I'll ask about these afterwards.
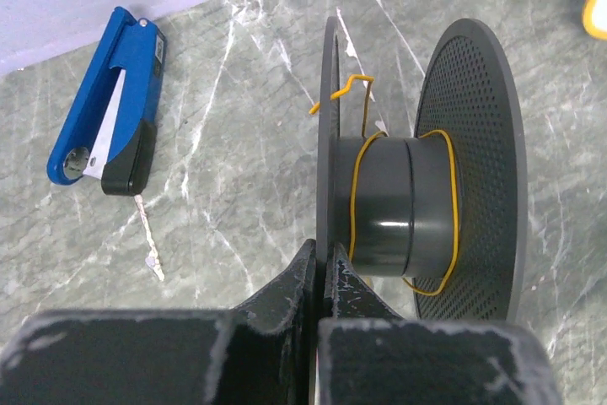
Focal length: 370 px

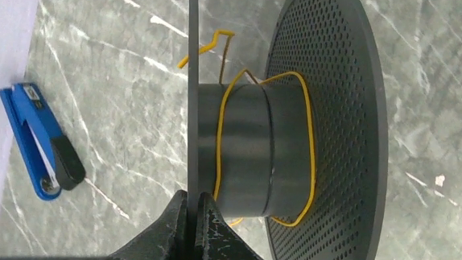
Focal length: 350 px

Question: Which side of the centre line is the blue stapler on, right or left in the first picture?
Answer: left

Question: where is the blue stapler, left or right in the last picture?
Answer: left

